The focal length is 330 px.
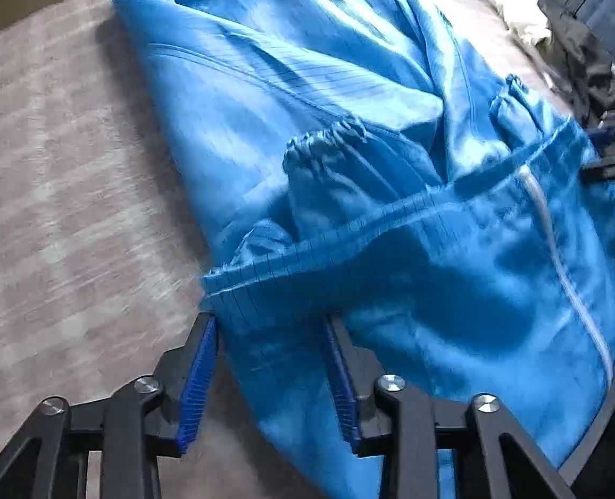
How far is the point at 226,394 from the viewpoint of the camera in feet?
0.456

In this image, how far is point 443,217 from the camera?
0.443ft

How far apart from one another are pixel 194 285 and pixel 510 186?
0.606ft

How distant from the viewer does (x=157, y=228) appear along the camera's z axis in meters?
0.156

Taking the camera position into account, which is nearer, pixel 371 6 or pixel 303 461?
pixel 303 461

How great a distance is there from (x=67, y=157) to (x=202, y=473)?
193 mm

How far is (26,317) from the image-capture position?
0.122 metres

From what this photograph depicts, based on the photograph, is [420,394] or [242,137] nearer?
[420,394]

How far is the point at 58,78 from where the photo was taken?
16.9cm

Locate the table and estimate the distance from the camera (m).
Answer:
(35,205), 0.141 m

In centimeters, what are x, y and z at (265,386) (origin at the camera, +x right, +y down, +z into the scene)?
(-1.7, 5.8, 13.0)

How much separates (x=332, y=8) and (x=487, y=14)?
376 millimetres

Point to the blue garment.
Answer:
(328, 114)

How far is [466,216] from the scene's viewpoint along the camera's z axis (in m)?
0.147

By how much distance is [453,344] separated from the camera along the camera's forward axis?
0.478 feet

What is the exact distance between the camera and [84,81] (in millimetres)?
173

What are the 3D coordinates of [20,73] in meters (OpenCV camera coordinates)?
(-0.235, -0.146, 0.162)

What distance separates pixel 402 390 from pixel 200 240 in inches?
4.78

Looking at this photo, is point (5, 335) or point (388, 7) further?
point (388, 7)
